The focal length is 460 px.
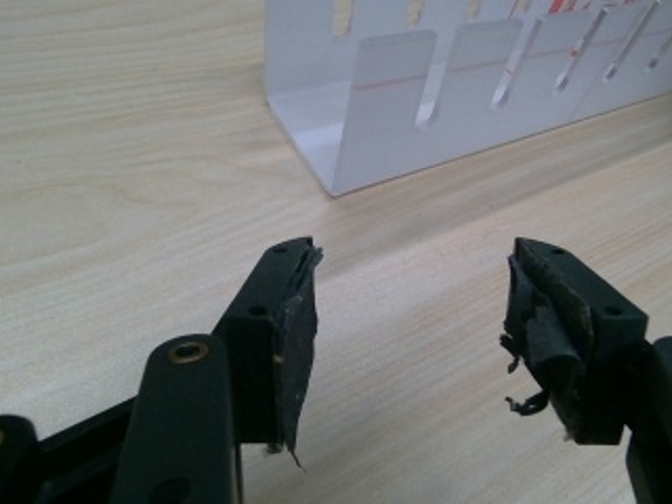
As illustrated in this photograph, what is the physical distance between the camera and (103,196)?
0.171 m

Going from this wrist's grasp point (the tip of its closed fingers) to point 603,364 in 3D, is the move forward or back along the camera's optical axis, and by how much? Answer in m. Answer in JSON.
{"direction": "back", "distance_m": 0.042}

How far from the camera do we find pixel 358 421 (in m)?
0.136

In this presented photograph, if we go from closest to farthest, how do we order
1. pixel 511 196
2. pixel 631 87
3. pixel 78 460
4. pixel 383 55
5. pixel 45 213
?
pixel 78 460, pixel 383 55, pixel 45 213, pixel 511 196, pixel 631 87

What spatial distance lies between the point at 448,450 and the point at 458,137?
0.124 m

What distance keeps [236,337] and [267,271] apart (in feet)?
0.054

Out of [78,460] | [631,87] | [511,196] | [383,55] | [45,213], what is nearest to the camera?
[78,460]

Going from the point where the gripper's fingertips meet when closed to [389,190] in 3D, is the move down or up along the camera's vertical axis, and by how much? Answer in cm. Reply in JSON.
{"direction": "up", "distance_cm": 3.4}

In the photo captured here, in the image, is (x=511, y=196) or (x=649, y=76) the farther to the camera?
(x=649, y=76)

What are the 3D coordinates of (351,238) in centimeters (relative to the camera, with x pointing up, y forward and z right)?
(0.5, 17.5, 0.6)

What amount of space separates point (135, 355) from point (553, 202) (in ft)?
0.592

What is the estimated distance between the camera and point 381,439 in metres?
0.134

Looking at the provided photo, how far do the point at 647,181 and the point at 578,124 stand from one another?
1.89 inches

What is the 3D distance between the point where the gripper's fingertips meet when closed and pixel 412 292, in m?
0.054

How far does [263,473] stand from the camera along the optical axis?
0.125 metres

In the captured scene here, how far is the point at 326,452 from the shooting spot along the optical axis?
13.0 cm

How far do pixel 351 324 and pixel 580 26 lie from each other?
0.477 ft

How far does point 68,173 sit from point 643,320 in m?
0.185

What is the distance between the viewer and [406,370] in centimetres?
14.7

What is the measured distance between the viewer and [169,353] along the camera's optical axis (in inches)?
2.72

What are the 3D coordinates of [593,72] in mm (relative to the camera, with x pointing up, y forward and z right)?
(84, 202, 120)

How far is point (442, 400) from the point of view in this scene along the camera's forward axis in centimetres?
14.3

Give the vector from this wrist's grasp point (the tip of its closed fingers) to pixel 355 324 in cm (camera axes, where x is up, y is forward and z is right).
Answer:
(-1.7, 4.3, -1.3)

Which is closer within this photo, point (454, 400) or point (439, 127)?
point (454, 400)

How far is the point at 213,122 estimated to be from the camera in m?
0.201

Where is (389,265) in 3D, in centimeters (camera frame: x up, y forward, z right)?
(-0.5, 17.0, 2.0)

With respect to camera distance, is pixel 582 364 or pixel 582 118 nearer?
pixel 582 364
